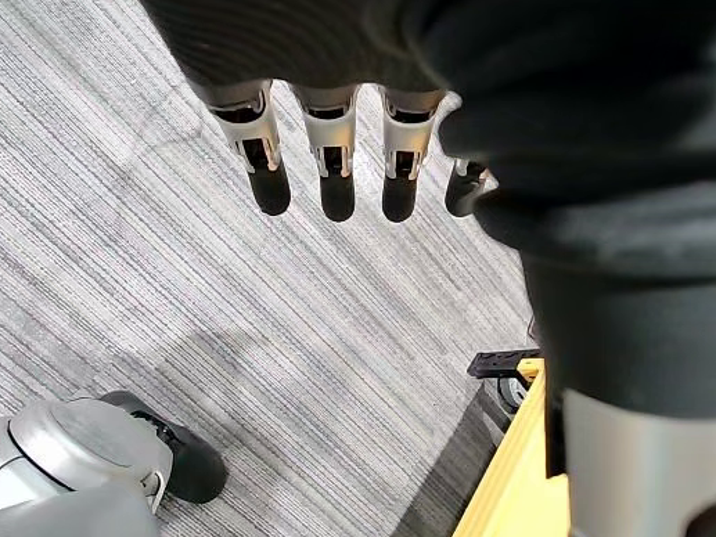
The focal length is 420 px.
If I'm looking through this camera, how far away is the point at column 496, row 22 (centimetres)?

5 cm

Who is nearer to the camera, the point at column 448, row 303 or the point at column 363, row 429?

the point at column 363, row 429

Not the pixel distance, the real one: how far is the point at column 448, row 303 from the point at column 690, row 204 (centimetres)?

74 cm

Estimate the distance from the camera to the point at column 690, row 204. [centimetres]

4 cm

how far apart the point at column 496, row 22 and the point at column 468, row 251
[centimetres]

80 cm

